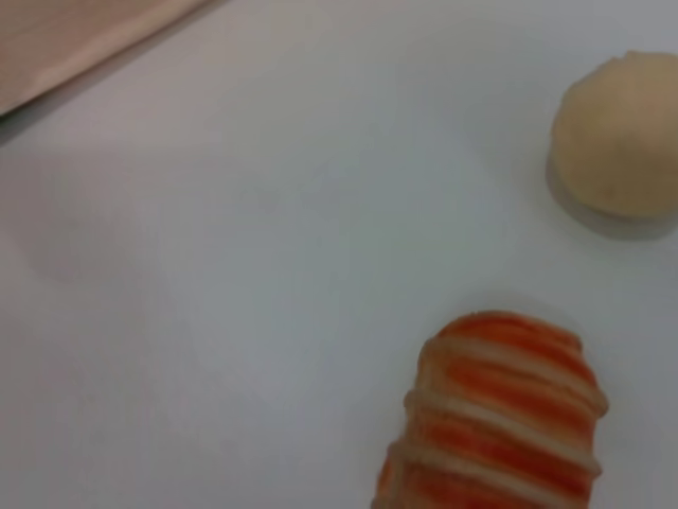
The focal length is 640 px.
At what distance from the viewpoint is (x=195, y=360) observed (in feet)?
0.752

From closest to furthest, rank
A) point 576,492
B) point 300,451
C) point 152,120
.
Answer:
point 576,492
point 300,451
point 152,120

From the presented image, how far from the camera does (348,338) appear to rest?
0.234 metres

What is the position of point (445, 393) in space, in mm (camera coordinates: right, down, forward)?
(30, 41, 191)

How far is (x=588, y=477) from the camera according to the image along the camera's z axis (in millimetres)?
187

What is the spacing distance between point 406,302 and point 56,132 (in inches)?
6.22

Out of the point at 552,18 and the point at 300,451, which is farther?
the point at 552,18

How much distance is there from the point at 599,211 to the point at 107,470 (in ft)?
0.672

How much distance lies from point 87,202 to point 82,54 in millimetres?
68

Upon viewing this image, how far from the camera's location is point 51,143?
10.31 inches

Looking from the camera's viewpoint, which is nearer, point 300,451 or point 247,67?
point 300,451

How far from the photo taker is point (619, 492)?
21.7 centimetres

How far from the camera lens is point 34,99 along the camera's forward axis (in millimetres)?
270

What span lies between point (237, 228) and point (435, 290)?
80mm

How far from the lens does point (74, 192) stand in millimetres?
253

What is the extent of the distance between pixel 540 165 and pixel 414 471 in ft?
0.463

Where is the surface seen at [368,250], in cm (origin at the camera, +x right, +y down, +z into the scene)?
(0.9, -0.2, 24.7)

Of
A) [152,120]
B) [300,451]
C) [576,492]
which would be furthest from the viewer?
[152,120]

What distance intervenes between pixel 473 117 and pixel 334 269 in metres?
0.091

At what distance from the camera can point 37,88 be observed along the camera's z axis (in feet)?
0.878

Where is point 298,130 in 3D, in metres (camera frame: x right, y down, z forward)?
(-0.020, -0.052, 0.267)

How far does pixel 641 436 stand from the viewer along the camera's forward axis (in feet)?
0.736

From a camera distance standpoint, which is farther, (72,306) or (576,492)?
(72,306)
